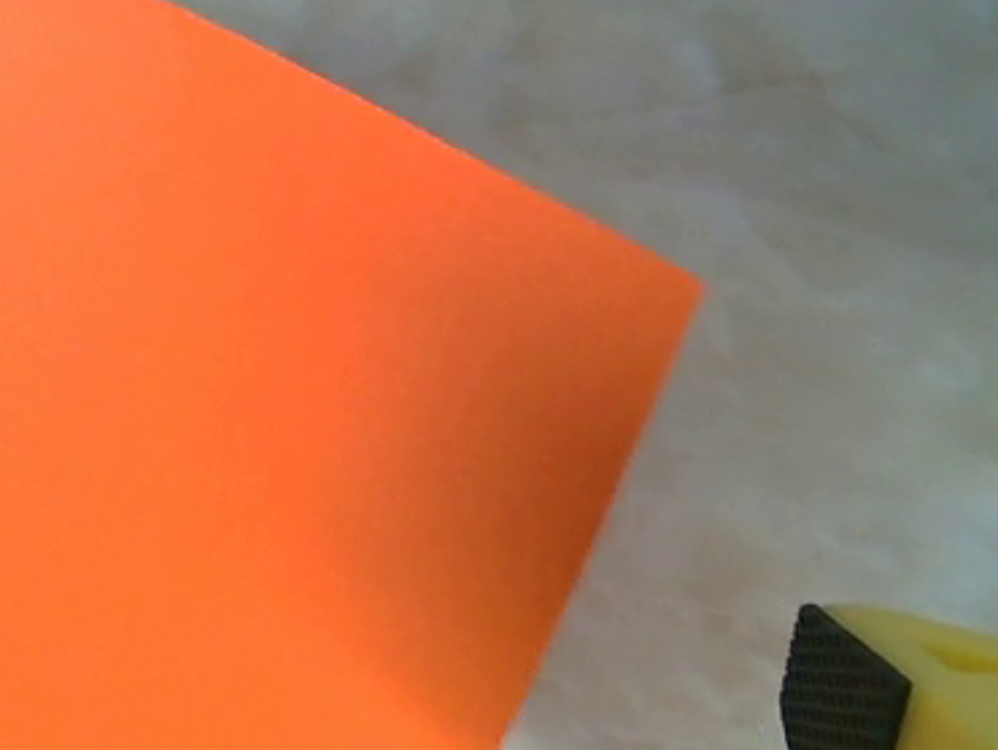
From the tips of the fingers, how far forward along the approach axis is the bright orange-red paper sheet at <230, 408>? 6.8 centimetres.
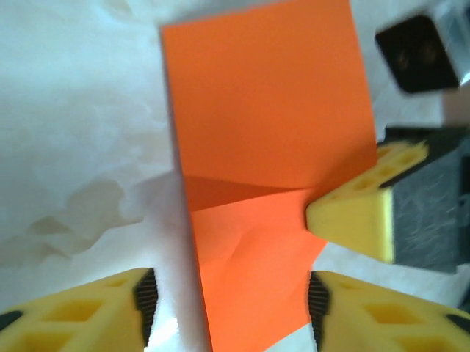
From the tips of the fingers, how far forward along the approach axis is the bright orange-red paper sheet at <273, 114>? 7.6 centimetres.
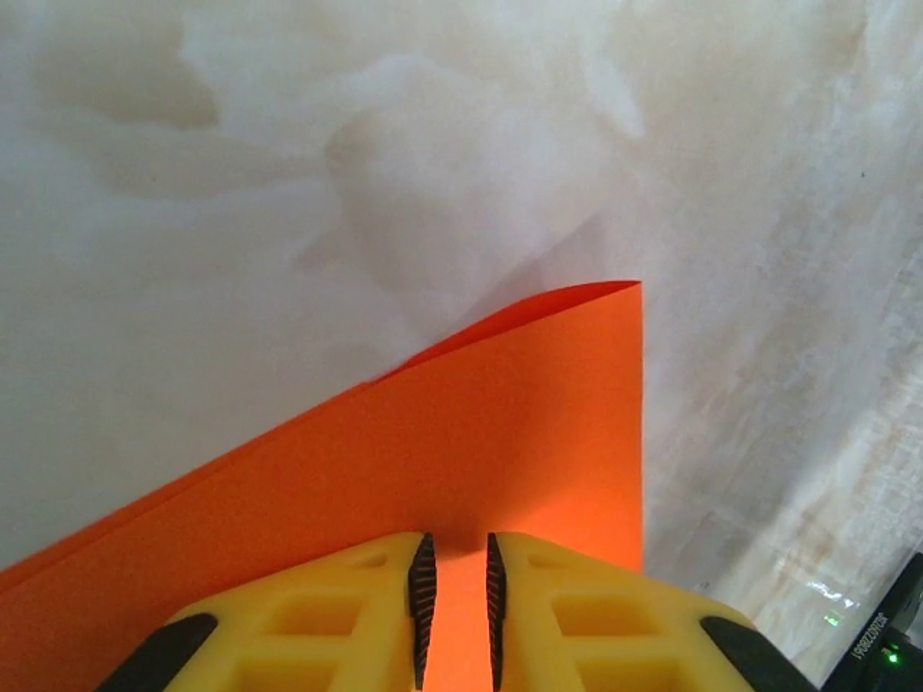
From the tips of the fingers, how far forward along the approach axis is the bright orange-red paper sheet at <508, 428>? 1.1 centimetres.
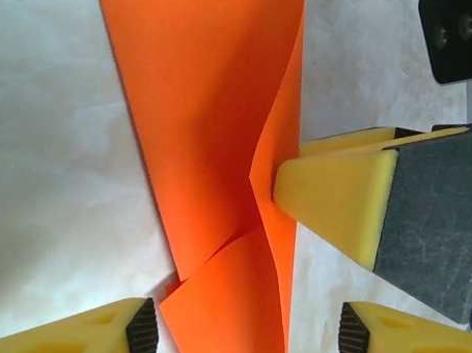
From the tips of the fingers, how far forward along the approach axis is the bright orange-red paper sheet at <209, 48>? 8.0 centimetres.
